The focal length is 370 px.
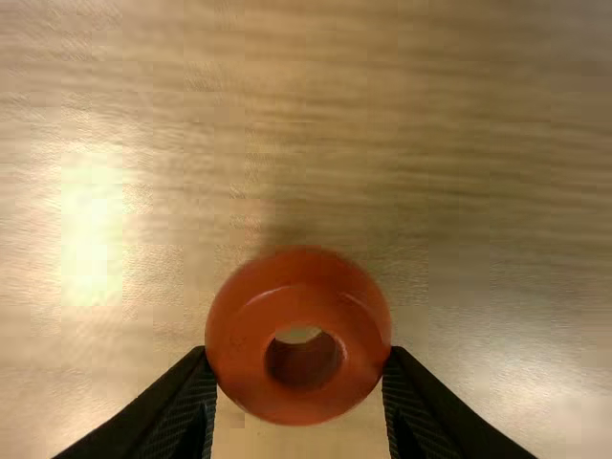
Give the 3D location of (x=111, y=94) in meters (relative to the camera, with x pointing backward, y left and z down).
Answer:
(-0.092, 0.047, -0.034)

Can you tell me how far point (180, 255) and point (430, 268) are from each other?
0.07m

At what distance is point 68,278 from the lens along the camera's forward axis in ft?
0.35

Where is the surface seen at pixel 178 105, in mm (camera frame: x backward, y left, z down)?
(-94, 31, -32)

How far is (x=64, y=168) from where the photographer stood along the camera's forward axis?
97 millimetres

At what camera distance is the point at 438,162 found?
104 mm

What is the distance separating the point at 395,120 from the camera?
0.326 feet

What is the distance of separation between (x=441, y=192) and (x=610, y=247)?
0.201ft

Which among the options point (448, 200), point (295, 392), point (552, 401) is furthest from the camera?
point (552, 401)

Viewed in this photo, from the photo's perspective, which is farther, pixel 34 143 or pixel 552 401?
pixel 552 401

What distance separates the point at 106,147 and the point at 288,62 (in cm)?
5.2

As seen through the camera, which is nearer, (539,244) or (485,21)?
(485,21)

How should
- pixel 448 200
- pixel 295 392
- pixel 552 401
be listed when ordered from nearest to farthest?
pixel 295 392
pixel 448 200
pixel 552 401

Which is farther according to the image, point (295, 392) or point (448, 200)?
point (448, 200)

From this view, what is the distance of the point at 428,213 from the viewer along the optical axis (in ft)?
0.36

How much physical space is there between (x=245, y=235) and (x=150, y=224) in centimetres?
2.6

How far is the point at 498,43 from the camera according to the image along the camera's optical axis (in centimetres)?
9.5

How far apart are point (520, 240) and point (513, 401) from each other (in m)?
0.06

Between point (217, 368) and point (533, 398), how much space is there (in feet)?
0.39

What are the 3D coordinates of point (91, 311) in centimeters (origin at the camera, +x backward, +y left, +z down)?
(-11.1, 6.3, 2.4)

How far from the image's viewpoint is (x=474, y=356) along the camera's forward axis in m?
0.13

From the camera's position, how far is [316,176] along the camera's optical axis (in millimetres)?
103

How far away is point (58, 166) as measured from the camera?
97mm
